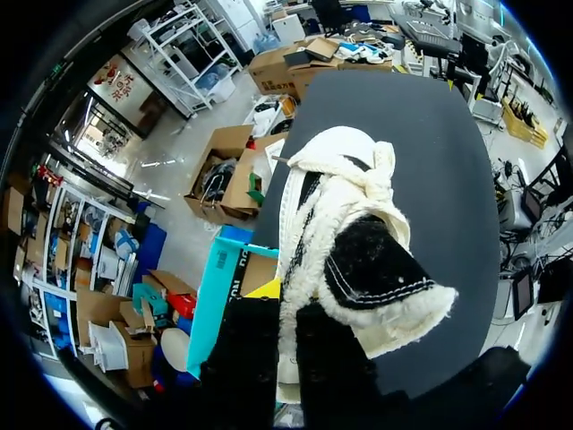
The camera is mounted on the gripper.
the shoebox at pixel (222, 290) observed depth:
384 millimeters
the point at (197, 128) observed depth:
2391 millimeters
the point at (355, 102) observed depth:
560 millimeters
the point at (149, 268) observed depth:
1564 millimeters
